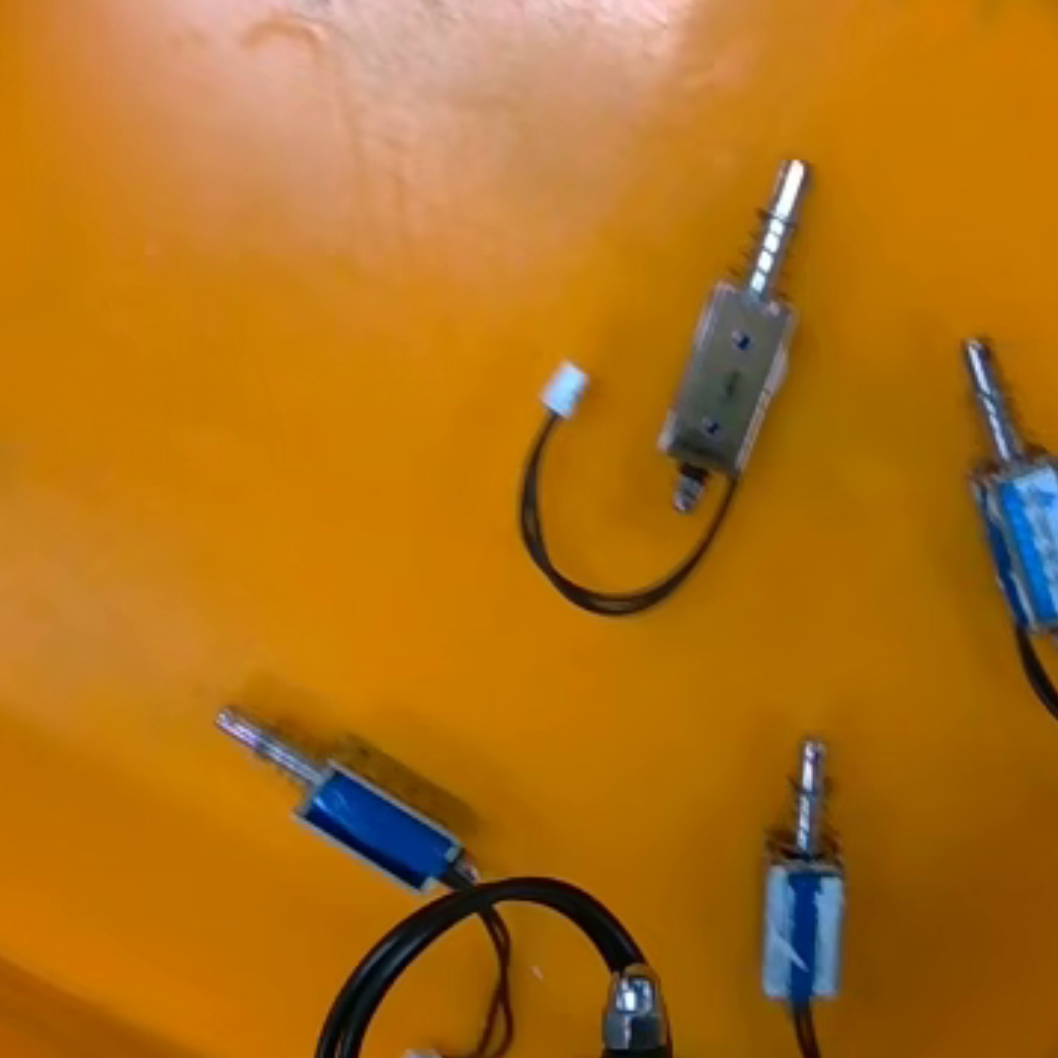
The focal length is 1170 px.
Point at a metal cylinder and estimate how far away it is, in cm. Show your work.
Pixel: (769, 256)
Endpoints: (755, 295), (797, 162)
Size in the image = sqrt((797 - 755)^2 + (295 - 162)^2) = 139 px
Real size: about 2.2 cm
Depth = focal length * real size / size in the image = 1170 * 2.2 / 139 = 18.5 cm
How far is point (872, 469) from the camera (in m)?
0.214
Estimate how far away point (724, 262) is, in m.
0.204
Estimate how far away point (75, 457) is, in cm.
21.5
